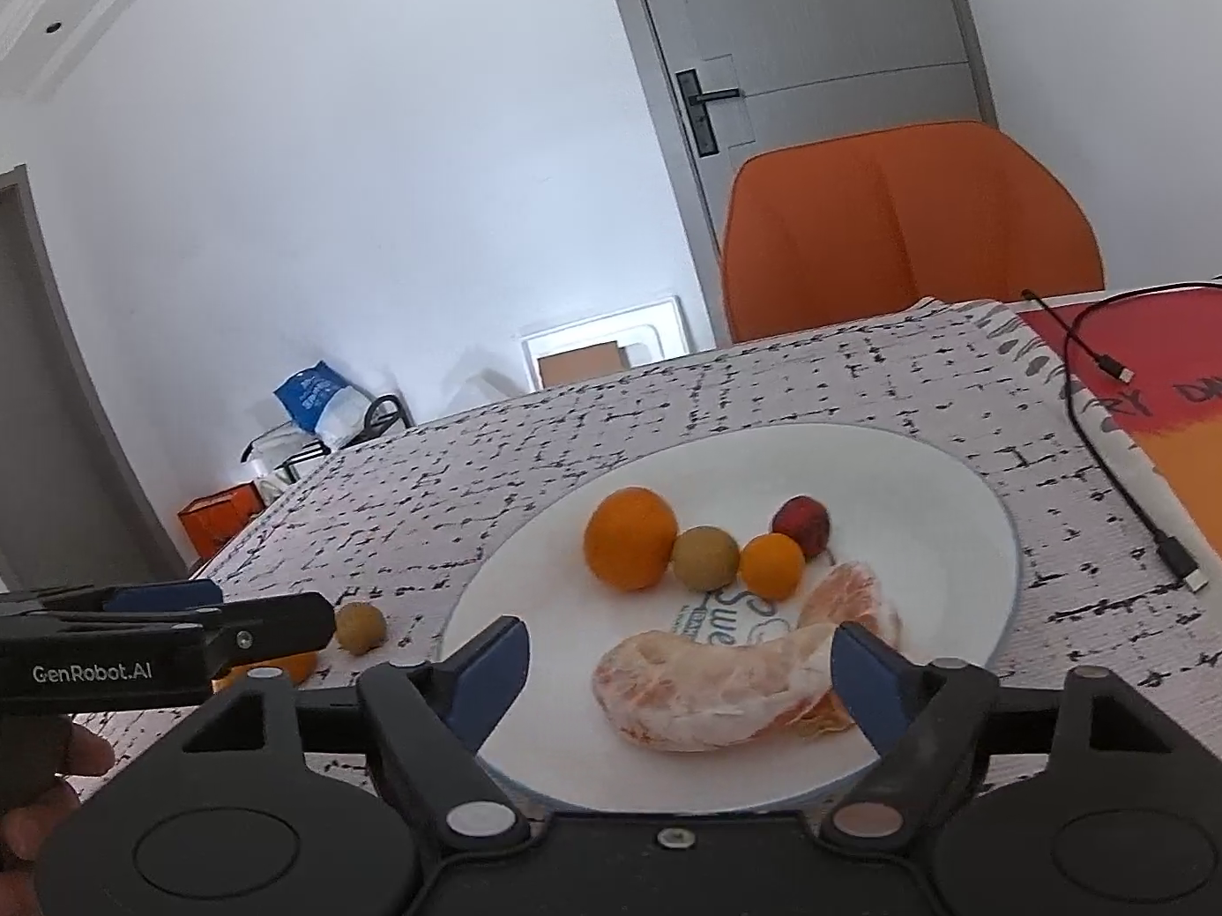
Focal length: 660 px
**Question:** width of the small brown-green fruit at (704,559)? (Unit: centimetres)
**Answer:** Roughly 2.6 centimetres.

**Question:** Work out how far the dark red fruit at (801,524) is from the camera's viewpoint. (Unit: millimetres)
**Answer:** 255 millimetres or so.

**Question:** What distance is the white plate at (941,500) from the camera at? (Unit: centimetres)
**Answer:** About 23.1 centimetres.

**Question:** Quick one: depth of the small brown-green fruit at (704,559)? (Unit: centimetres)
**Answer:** The small brown-green fruit at (704,559) sits about 25.4 centimetres away.

